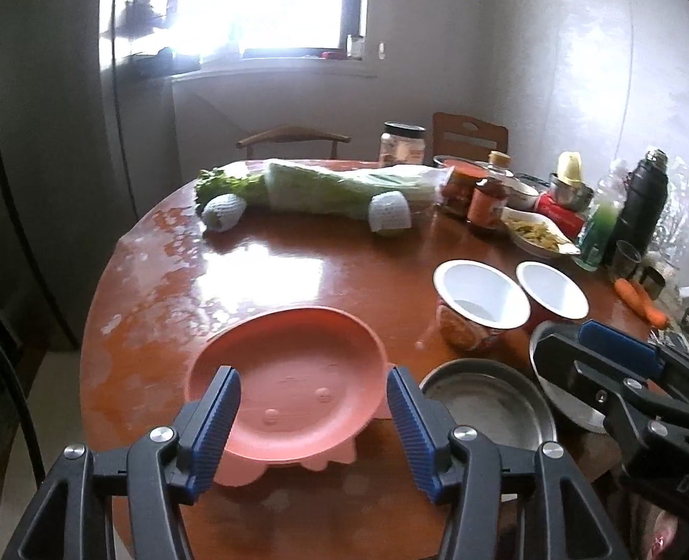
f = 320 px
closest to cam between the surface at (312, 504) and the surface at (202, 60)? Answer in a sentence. The surface at (312, 504) and the surface at (202, 60) differ in depth, and the closer of them is the surface at (312, 504).
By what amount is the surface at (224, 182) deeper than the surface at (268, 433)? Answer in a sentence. Relative to the surface at (268, 433), the surface at (224, 182) is further back by 25.7 centimeters.
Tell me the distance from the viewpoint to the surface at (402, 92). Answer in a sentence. Along the camera's viewing axis, the surface at (402, 92) is 130.3 centimeters out.
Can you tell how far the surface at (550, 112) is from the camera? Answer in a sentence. In this image, the depth of the surface at (550, 112) is roughly 98.5 centimeters.
